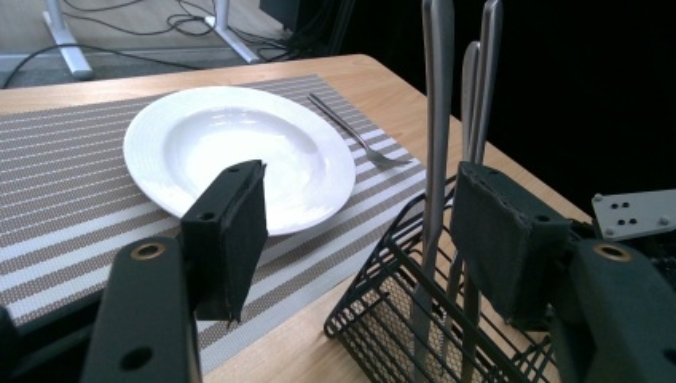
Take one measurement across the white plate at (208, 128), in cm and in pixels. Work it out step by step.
True span ≈ 20.6 cm
Edge pixels: (127, 136), (354, 179)
Span in pixels = √((354 − 127)² + (179 − 136)²) = 231 px
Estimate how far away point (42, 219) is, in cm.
25.7
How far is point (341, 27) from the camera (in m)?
1.56
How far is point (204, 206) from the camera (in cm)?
7.8
